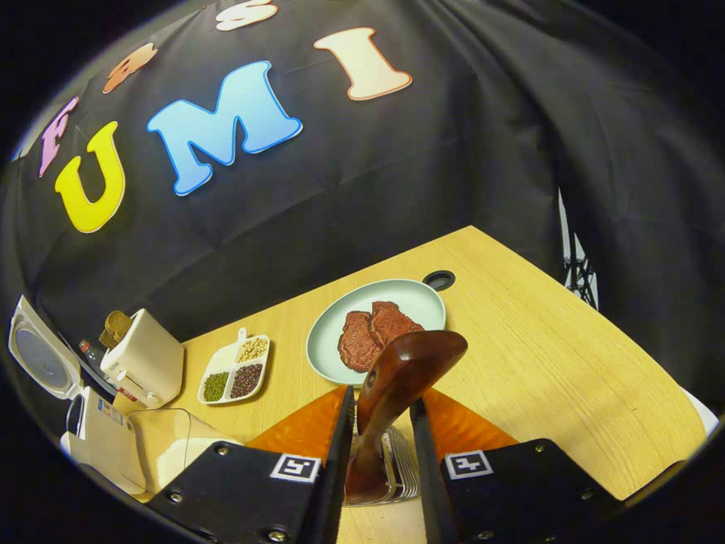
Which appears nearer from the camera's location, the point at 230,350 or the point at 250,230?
the point at 230,350

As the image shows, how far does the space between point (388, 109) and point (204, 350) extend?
28.42 inches

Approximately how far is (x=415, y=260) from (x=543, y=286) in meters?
0.232

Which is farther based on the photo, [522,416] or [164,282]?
[164,282]

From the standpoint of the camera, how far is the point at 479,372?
0.231 meters

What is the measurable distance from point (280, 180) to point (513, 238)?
57.0cm

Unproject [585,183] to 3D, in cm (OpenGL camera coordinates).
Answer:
(46.5, 22.0, -37.8)

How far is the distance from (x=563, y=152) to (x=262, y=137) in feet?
2.175

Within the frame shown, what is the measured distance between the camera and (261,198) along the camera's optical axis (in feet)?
1.779

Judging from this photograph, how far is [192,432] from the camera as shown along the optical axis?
156mm

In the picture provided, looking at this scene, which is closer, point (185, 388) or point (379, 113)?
point (185, 388)

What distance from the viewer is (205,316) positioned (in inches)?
24.17

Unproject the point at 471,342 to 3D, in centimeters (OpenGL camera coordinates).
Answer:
(12.1, -9.0, -26.8)

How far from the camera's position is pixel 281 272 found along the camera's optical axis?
0.612 m

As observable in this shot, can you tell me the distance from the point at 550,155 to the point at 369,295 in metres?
0.543

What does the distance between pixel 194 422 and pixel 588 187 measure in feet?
2.492

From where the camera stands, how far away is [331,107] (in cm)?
47.8

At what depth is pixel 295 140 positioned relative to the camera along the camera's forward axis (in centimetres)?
50.2

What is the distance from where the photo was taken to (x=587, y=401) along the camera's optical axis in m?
0.141

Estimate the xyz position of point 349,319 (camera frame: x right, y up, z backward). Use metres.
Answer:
(-0.019, -0.076, -0.367)

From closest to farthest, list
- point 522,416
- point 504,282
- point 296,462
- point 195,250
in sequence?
point 296,462 → point 522,416 → point 504,282 → point 195,250

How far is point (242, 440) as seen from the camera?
251 millimetres

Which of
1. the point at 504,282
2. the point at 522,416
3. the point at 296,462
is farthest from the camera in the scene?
the point at 504,282
